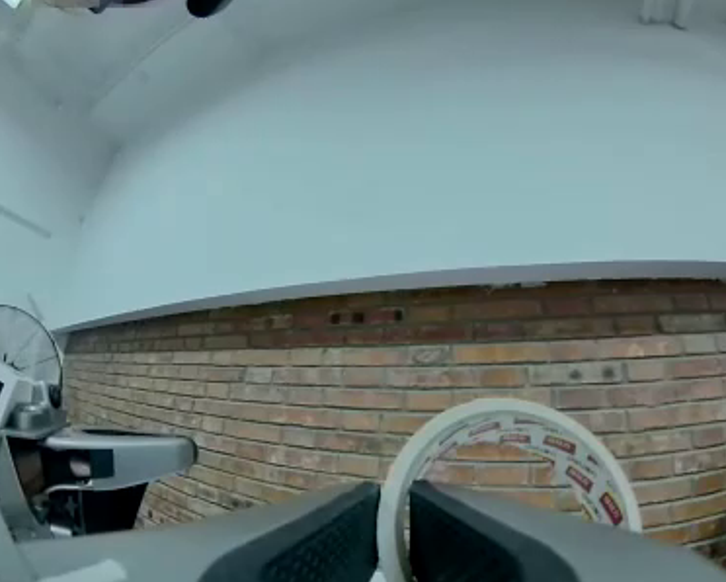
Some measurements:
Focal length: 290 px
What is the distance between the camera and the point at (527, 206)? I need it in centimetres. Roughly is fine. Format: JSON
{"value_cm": 68}
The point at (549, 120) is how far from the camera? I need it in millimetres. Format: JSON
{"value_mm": 777}
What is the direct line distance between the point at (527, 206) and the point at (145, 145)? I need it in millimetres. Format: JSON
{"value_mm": 2658}
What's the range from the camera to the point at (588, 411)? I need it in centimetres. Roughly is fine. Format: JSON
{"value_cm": 56}
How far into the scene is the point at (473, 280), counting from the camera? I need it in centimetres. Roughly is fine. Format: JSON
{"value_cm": 73}
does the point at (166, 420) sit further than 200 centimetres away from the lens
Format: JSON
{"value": false}
